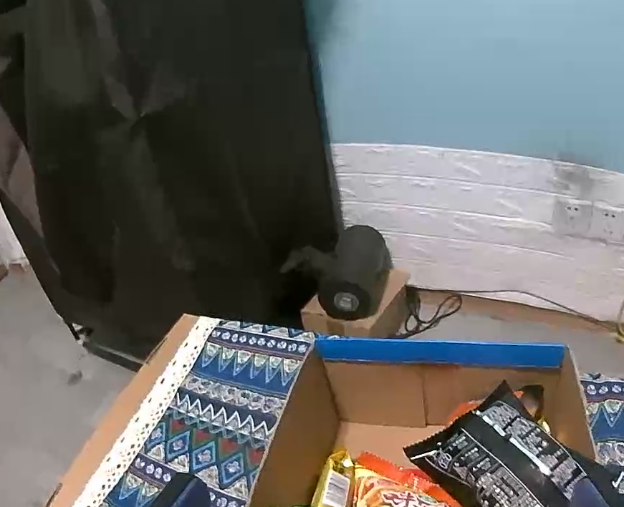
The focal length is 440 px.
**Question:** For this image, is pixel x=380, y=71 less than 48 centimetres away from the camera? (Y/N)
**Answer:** N

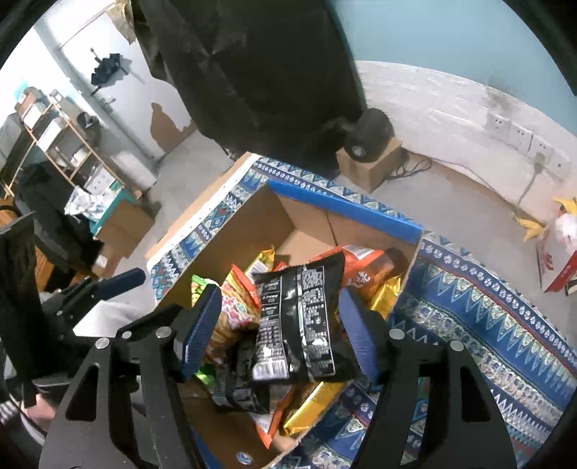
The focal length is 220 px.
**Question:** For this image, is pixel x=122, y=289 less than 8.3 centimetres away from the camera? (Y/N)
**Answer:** N

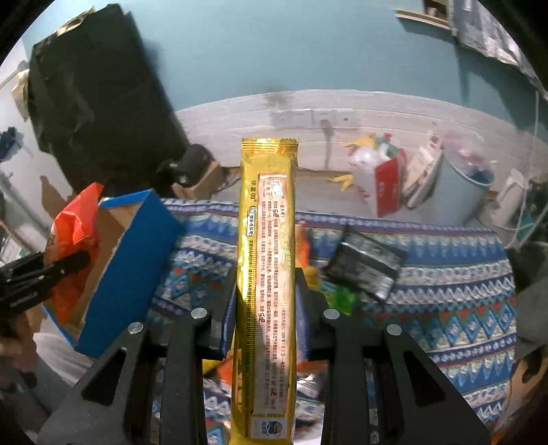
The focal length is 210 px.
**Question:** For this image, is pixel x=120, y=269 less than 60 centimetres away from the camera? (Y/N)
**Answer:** Y

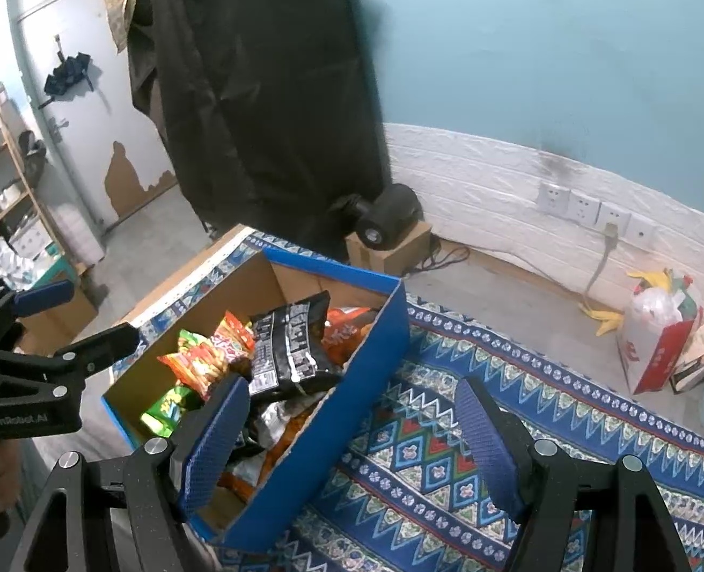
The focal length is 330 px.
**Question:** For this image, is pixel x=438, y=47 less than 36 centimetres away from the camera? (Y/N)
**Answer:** N

